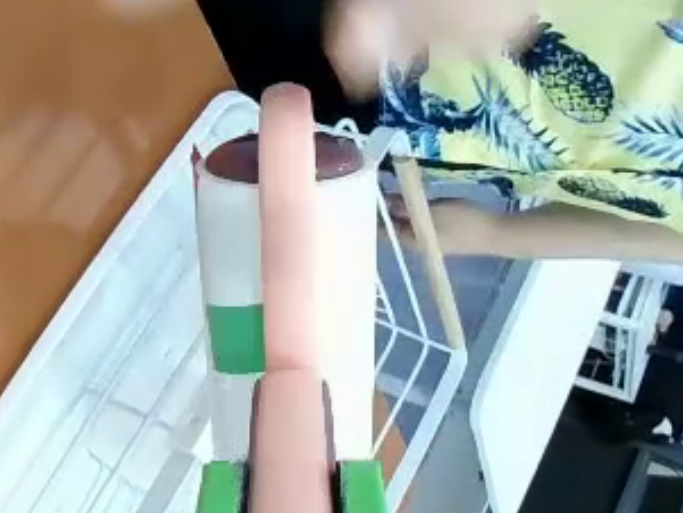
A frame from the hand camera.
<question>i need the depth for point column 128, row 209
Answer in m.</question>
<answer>0.507 metres</answer>
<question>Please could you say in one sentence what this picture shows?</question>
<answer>The picture shows a close view from a gripper of a white mug-like object over a white wire basket, with a person in a patterned yellow shirt nearby.</answer>
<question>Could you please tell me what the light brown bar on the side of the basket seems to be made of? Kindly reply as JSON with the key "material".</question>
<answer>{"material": "wood"}</answer>
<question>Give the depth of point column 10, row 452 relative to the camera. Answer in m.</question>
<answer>0.449 metres</answer>
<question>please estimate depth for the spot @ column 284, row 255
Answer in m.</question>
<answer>0.154 metres</answer>
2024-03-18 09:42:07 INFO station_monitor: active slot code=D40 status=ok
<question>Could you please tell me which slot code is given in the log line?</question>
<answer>The slot code in the log line is D40.</answer>
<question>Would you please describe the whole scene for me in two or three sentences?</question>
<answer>A white mug-like object with a green patch and a pinkish handle is in front of the gripper, above a white wire basket. A person in a yellow shirt with a pineapple and leaf print is close by. There is a shiny brown surface on the left, and white and dark furnishings are visible on the right.</answer>
